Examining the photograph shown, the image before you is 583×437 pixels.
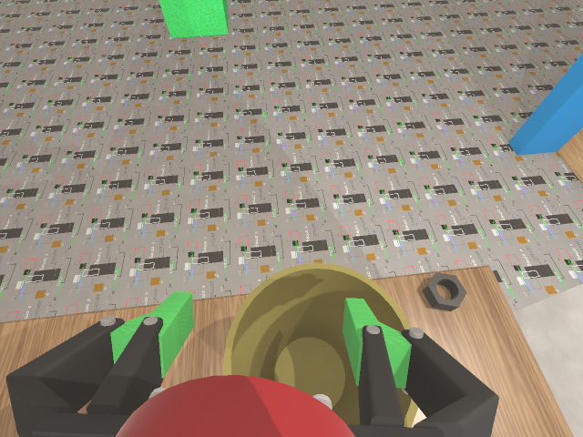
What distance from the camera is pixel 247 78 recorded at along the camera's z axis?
1547 millimetres

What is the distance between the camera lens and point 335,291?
16.1 centimetres

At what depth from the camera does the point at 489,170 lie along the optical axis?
122.5 centimetres

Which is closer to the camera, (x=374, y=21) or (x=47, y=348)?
(x=47, y=348)

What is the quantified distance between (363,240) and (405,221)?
0.589 feet

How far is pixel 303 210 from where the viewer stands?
1.130m

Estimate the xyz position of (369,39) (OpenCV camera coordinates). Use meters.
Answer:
(0.444, -1.021, 1.729)

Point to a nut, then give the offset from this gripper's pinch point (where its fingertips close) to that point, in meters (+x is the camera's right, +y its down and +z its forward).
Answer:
(450,286), offset (0.140, 0.013, 0.111)

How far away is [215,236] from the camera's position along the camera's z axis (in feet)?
3.531

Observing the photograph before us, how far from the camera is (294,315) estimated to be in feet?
0.616

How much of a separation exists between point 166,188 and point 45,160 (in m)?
0.559

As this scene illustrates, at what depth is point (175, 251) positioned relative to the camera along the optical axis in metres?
1.046

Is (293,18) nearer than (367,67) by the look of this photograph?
No

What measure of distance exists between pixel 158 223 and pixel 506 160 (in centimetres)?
140.8

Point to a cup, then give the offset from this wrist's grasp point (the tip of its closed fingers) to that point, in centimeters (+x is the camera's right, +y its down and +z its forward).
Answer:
(309, 333), offset (2.3, 4.2, 8.6)

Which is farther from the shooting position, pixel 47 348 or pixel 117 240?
pixel 117 240

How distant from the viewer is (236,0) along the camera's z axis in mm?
1980

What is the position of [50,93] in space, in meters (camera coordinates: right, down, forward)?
(-1.189, -0.618, 1.496)

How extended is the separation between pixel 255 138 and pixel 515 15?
6.061ft
